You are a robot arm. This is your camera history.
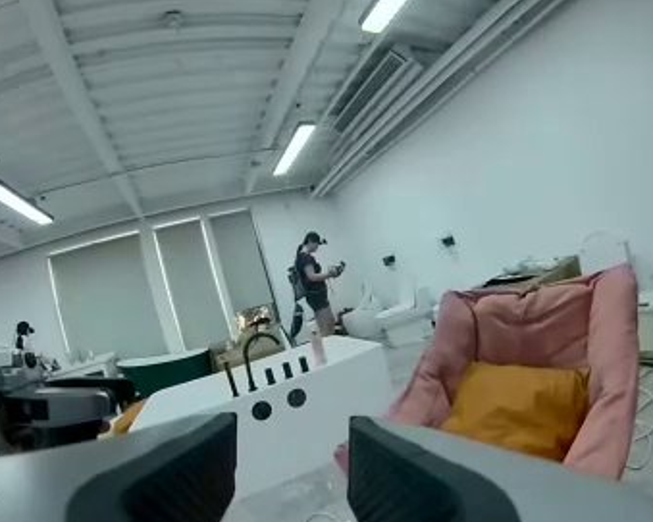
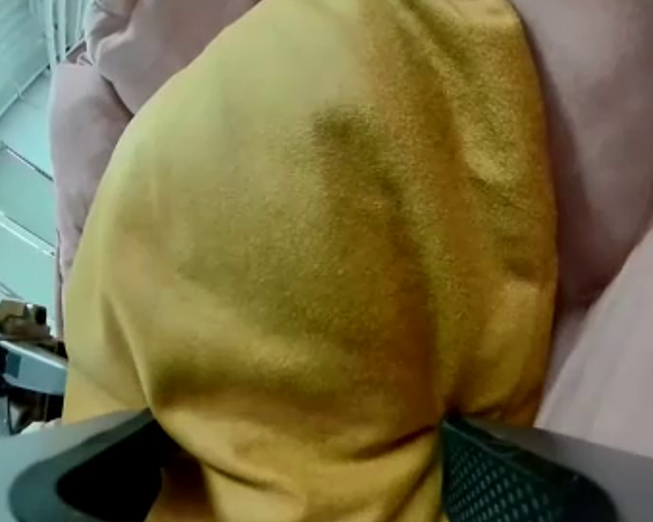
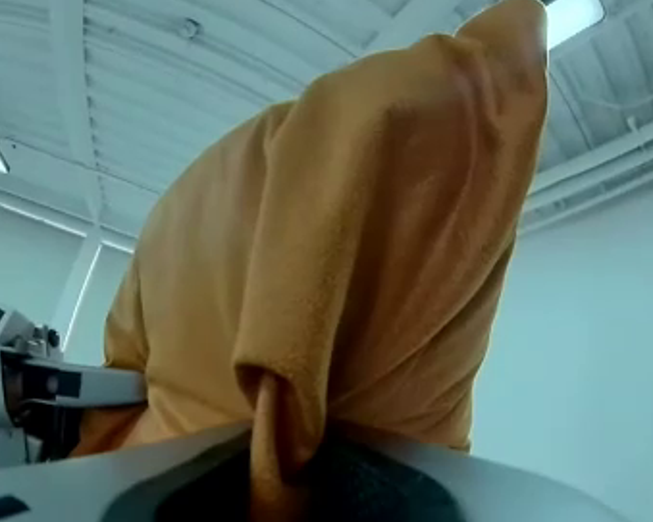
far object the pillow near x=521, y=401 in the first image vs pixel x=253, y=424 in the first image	Pixel x=253, y=424 in the first image
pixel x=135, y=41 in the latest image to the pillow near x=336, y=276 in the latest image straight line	220 cm
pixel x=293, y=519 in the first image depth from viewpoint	105 cm
